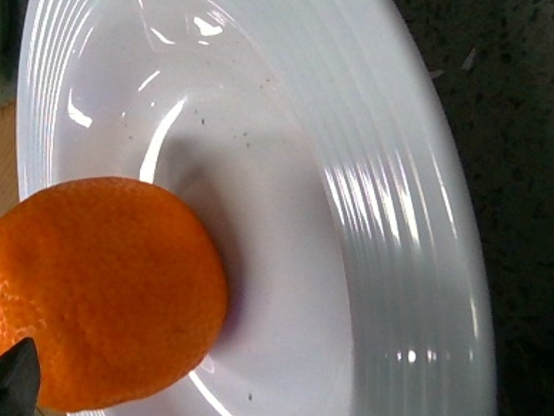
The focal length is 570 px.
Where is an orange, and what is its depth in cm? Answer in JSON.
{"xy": [100, 269], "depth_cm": 14.7}
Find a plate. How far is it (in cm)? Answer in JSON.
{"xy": [220, 55], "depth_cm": 15.2}
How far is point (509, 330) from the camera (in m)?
0.11
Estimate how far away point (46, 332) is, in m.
0.14
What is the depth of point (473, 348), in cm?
7.5
